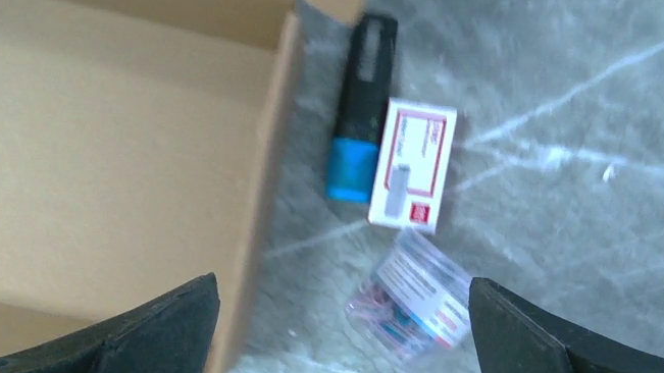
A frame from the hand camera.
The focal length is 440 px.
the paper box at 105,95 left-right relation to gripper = left
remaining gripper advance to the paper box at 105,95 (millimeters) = 147
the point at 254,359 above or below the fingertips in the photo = below
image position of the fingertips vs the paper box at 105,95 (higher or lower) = lower
